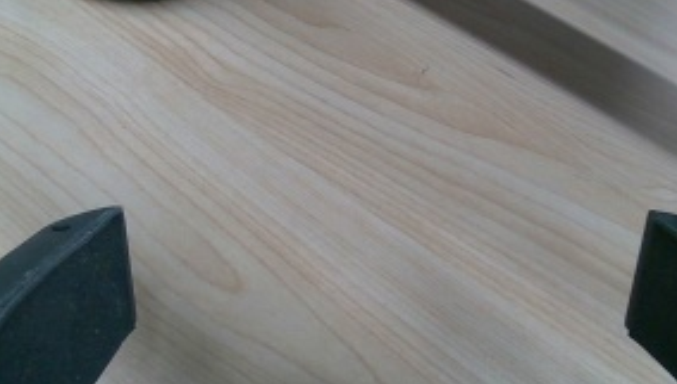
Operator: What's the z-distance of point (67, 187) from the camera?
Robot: 8.2 cm.
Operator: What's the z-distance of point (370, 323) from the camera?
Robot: 8.2 cm.
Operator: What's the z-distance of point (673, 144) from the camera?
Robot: 15.3 cm.
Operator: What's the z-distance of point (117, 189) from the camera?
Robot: 8.5 cm.
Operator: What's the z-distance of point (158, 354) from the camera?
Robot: 6.9 cm.
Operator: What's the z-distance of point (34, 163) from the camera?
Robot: 8.3 cm.
